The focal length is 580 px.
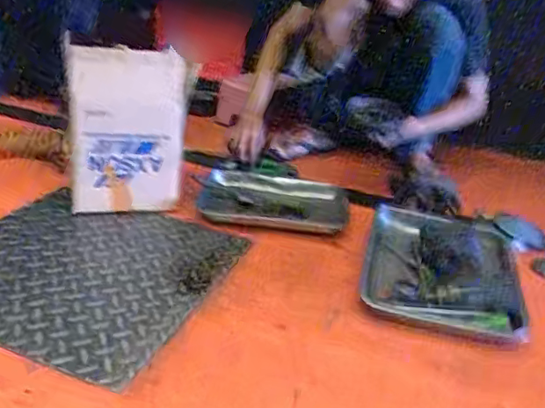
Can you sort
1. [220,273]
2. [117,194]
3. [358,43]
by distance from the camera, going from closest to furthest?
[220,273] < [117,194] < [358,43]

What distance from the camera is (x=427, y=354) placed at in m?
0.96

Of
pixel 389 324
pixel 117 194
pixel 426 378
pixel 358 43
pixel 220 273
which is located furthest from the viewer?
pixel 358 43

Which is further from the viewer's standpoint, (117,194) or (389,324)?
(117,194)

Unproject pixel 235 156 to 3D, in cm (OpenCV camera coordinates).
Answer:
(-12.0, -15.4, 186.6)

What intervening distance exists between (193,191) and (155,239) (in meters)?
0.21

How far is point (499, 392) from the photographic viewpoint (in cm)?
89.5

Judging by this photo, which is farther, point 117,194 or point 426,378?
point 117,194

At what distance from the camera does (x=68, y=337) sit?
3.081 feet

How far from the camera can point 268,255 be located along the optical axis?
48.63 inches

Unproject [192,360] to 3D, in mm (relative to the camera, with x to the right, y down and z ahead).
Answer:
(-127, 247, 916)

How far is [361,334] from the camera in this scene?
3.314 feet

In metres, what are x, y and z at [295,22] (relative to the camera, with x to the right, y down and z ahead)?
(0.068, -0.528, 1.685)

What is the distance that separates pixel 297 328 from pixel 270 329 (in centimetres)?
4.8

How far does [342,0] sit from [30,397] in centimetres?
99.6

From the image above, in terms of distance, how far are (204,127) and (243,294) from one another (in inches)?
39.41

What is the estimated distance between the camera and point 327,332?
1018 millimetres

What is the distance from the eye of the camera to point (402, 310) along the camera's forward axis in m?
1.05

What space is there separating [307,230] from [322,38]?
574 millimetres

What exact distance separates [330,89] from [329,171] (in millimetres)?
268

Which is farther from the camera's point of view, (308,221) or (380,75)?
(380,75)

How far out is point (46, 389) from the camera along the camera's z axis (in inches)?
32.59

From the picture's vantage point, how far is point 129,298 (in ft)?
3.38
